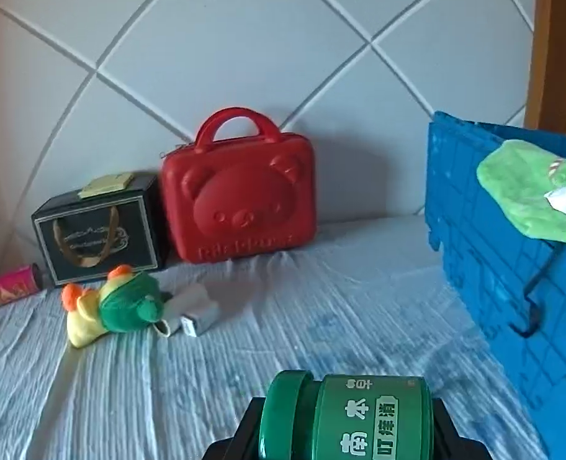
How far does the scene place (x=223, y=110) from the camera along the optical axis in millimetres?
727

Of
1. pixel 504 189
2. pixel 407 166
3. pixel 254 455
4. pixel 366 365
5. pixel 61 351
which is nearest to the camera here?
pixel 254 455

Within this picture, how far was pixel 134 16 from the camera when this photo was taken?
2.258ft

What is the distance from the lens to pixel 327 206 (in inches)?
37.18

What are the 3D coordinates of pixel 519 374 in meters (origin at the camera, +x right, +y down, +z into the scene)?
(0.255, 0.149, 0.334)

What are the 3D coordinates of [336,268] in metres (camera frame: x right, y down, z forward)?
(0.104, 0.075, 0.739)

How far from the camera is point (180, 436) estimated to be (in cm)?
41.0

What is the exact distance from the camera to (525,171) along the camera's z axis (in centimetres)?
29.1

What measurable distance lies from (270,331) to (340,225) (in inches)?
16.36

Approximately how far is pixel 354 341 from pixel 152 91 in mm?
652

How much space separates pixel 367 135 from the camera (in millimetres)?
885

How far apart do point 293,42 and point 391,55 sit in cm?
22.8

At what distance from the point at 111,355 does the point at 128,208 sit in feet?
0.96

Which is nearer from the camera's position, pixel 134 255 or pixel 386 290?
pixel 386 290

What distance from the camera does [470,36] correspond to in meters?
0.81

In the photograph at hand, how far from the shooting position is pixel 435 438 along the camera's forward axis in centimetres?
8.0

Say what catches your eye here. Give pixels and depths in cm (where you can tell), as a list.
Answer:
- green jar [349, 442]: 7.9 cm
- roll [194, 315]: 58.6 cm
- pink tube [2, 293]
- blue crate [504, 269]: 36.8 cm
- red bear case [241, 207]: 71.5 cm
- black gift bag [98, 238]: 73.6 cm

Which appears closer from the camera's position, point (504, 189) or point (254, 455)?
point (254, 455)
